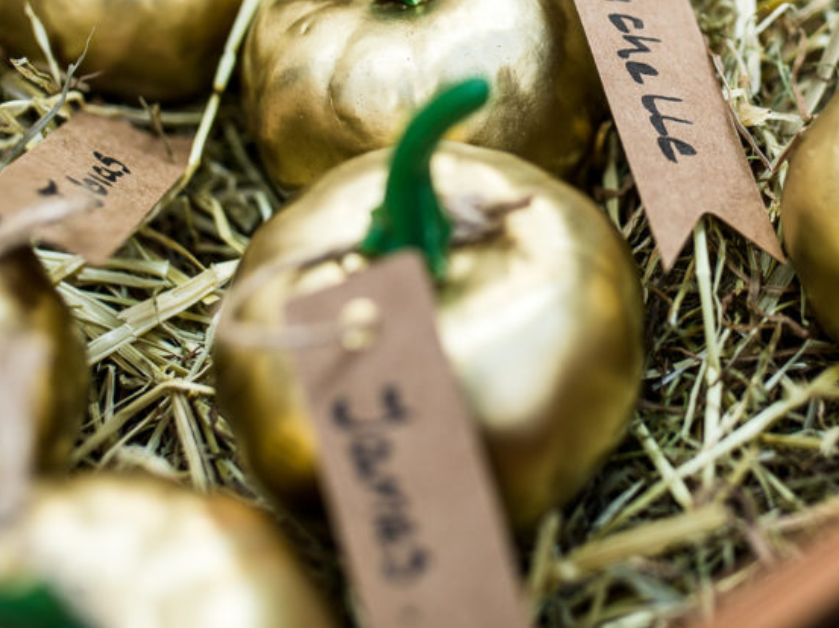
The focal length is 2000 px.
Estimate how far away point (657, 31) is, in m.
0.335
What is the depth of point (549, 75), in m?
0.331
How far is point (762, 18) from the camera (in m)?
0.364
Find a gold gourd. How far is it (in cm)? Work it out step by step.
Position in the image: (489, 307)
Edges: (235, 276), (642, 339)
Span in the image = sqrt((642 - 235)^2 + (339 - 276)^2) = 412 px
Physical span ≈ 5.9 cm
Depth = focal length * physical span / span in the image = 2000 * 5.9 / 412 = 28.6 cm
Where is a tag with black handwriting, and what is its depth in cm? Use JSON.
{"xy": [654, 67], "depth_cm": 33.1}
